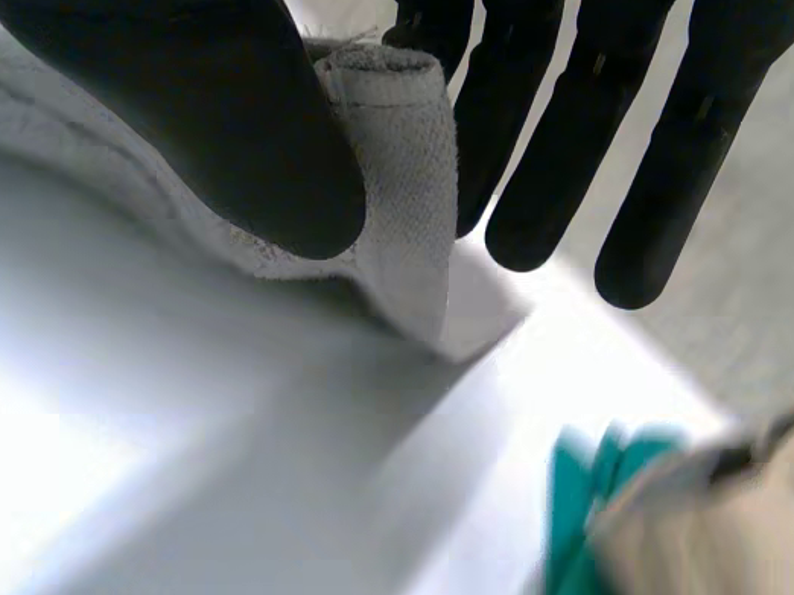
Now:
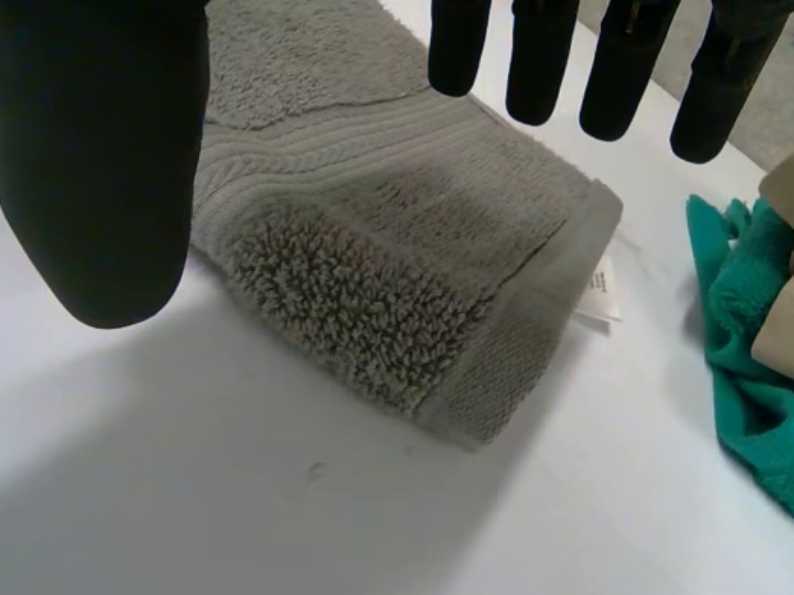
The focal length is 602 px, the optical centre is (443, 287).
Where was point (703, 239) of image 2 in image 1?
[559, 511]
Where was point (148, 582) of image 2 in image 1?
out of view
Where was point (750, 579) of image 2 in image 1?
out of view
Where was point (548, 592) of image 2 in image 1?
out of view
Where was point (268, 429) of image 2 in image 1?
out of view
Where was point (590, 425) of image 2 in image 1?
out of view
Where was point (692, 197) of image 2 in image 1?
[558, 442]
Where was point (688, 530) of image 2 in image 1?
out of view
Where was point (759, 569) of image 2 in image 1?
out of view
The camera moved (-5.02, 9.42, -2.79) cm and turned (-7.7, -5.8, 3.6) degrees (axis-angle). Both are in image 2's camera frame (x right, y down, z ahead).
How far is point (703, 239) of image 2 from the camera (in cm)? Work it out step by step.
Match in image 1: (559, 511)
Lens distortion: small
With the camera's turn undone = (559, 511) rotated by (7.7, 5.8, -3.6) degrees = (629, 418)
Parallax in y = 418 - 239 = 179 px
Pixels from centre = 418 - 287 = 131 px
Depth = (focal length * move down - pixels from centre * move ahead) / parallax = (602 * 9.42 - 131 * (-2.79)) / 179 = (5670.84 - (-365.49)) / 179 = 6036.33 / 179 = 33.7 cm
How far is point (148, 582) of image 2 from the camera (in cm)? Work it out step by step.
Match in image 1: out of view, so can't triangulate
Depth by eye ~ 10.5 cm
